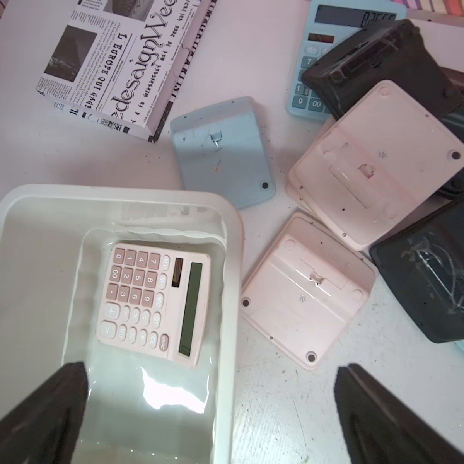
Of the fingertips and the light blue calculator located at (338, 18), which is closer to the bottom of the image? the fingertips
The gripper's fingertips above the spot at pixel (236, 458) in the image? yes
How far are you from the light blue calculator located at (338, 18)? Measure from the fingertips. around 435 millimeters
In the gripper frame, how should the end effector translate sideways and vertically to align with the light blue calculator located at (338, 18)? right by 160 millimeters / up by 171 millimeters
